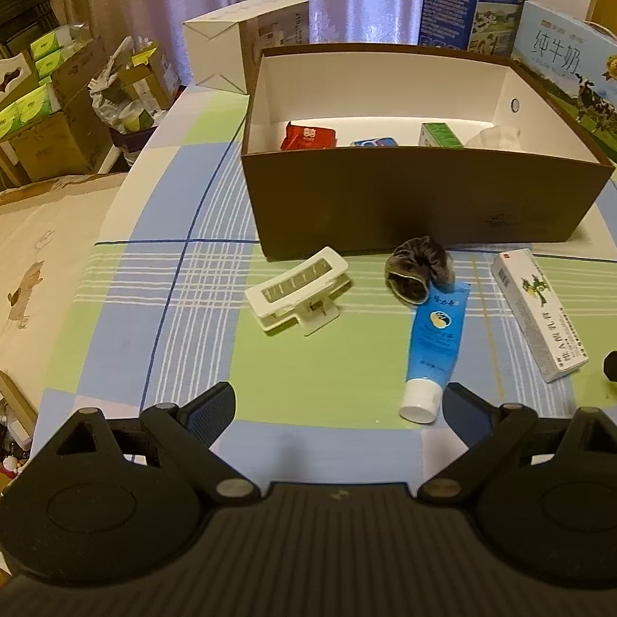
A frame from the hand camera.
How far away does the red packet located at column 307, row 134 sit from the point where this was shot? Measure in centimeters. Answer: 39 cm.
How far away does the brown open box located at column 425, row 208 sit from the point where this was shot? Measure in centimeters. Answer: 29 cm.
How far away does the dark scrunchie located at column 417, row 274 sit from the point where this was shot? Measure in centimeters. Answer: 28 cm.
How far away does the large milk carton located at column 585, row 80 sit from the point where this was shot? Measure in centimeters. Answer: 41 cm.
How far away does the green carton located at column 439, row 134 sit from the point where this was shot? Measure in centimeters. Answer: 35 cm.
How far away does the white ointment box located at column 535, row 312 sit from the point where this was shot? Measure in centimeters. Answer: 27 cm.
